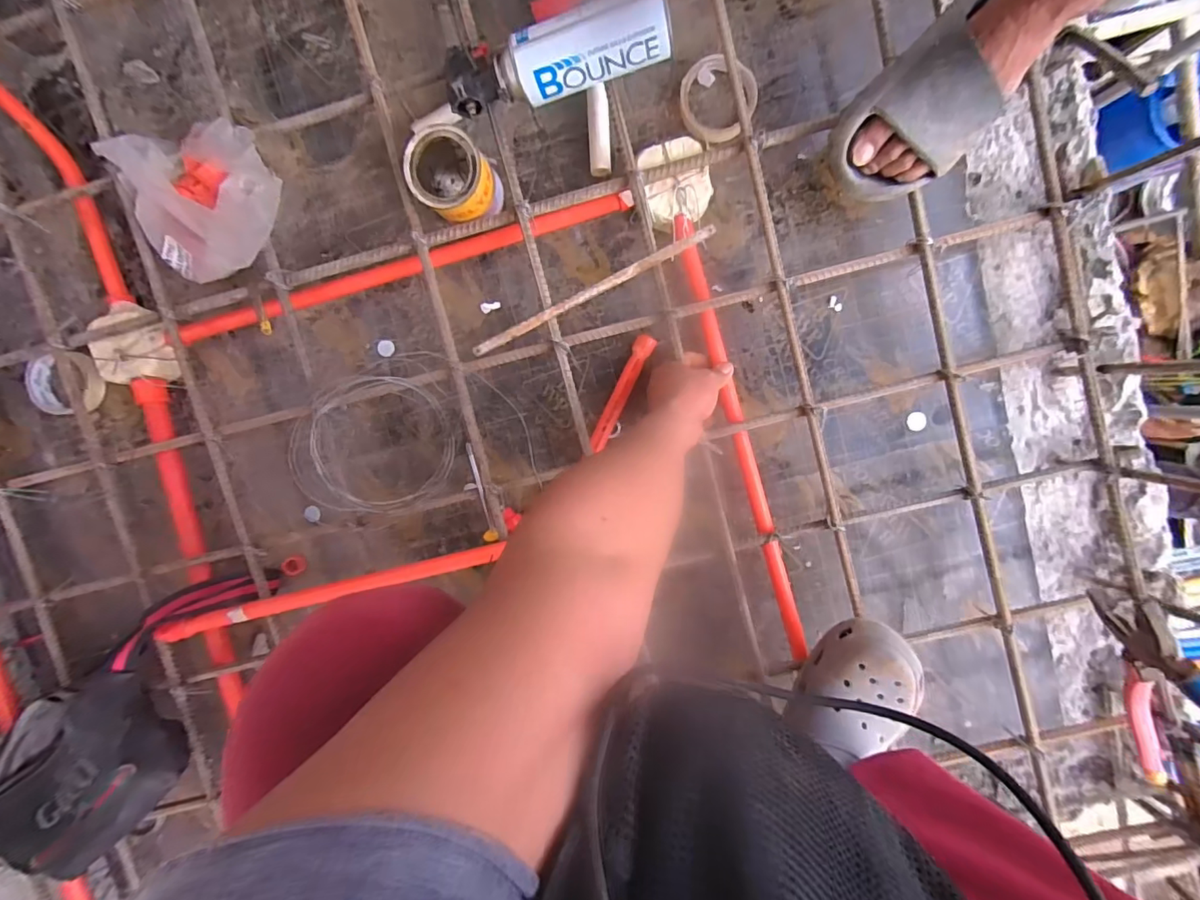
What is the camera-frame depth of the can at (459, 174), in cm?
60.1
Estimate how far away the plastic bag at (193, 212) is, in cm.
58.7
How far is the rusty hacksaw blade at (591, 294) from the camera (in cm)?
59.1
